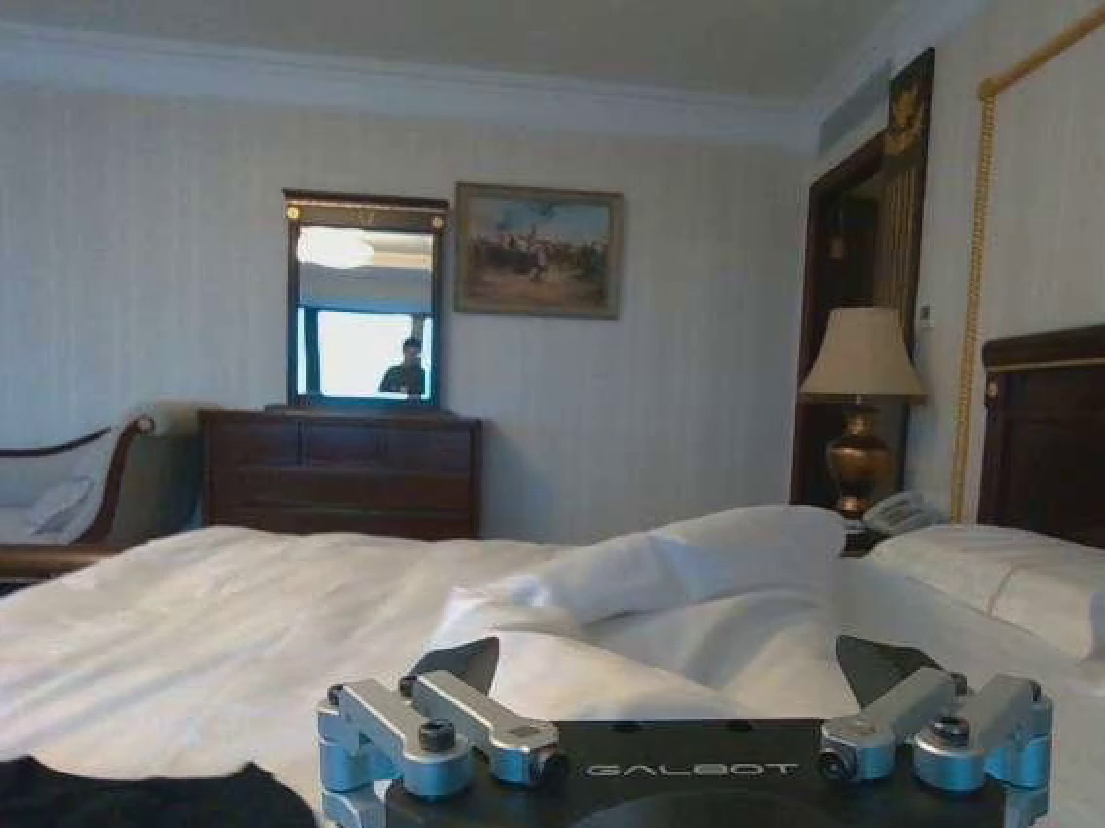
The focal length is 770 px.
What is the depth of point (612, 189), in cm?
373.3
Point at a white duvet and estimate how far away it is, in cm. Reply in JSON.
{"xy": [184, 657], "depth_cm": 94.4}
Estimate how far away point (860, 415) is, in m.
2.658
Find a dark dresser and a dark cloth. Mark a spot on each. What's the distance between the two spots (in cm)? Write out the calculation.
Dark dresser: pixel (283, 468), depth ≈ 319.7 cm
Dark cloth: pixel (404, 378), depth ≈ 366.7 cm
Difference across the image ≈ 57.0 cm
Depth difference = 366.7 − 319.7 = 47.0 cm
Total distance = √(difference across the image² + depth difference²) = √(57.0² + 47.0²) = 73.9 cm
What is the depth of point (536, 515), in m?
3.835
